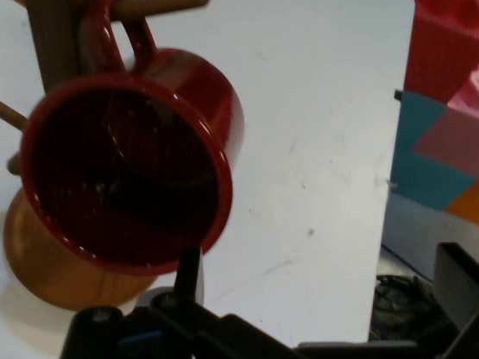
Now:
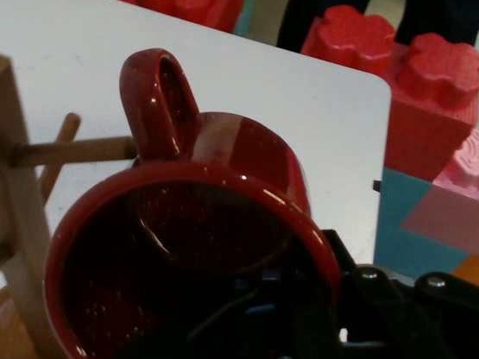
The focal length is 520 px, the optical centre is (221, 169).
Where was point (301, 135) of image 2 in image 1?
[324, 44]
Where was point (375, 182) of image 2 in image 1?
[396, 92]
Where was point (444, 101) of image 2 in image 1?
[465, 18]
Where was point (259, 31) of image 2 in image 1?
out of view
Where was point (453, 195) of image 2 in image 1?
[467, 117]
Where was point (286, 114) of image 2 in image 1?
[309, 23]
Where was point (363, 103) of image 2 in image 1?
[387, 14]
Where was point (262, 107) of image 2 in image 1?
[285, 15]
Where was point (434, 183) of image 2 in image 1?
[449, 105]
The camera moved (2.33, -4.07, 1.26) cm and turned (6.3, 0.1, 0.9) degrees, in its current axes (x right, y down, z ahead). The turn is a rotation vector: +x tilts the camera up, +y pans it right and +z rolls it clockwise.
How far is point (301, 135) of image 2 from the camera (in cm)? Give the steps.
In image 1: (324, 44)
Lens distortion: small
Without the rotation = (324, 44) rotated by (-6.3, -0.1, -0.9) degrees = (320, 102)
Shift in y = 102 - 135 = -33 px
Pixels from centre = 102 - 169 = -67 px
Depth = (focal length × move down - pixels from centre × move ahead) / shift = (520 × (-4.07) - (-67) × 1.26) / (-33) = (-2116.4 - (-84.42)) / (-33) = -2031.98 / (-33) = 61.6 cm
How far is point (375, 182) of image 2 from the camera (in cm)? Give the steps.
In image 1: (396, 92)
Lens distortion: small
Without the rotation = (396, 92) rotated by (-6.3, -0.1, -0.9) degrees = (392, 147)
Shift in y = 147 - 182 = -35 px
Pixels from centre = 147 - 169 = -22 px
Depth = (focal length × move down - pixels from centre × move ahead) / shift = (520 × (-4.07) - (-22) × 1.26) / (-35) = (-2116.4 - (-27.72)) / (-35) = -2088.68 / (-35) = 59.7 cm
